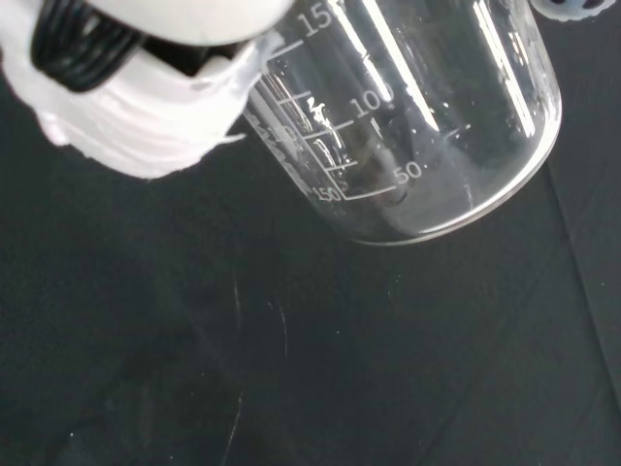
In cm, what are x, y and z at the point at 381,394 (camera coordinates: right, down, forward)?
(4.5, 10.5, 38.9)

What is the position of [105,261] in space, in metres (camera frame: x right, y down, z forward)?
(-0.089, 0.012, 0.255)

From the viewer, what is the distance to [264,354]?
319 mm

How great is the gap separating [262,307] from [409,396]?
0.499 feet

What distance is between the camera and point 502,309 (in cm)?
48.5

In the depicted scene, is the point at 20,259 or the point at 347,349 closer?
the point at 20,259

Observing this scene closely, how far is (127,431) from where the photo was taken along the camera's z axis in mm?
268

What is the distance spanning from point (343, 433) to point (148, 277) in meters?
0.17

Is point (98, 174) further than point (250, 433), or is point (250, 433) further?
point (250, 433)

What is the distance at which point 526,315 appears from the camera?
1.682ft

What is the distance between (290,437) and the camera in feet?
1.10

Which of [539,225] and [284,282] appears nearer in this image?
[284,282]

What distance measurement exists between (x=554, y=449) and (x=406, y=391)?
249mm

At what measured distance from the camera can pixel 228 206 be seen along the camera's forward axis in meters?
0.30

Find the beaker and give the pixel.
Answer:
[418, 125]

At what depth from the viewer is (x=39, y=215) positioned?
236 millimetres

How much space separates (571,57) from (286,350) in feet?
1.27

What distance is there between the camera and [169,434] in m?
0.28
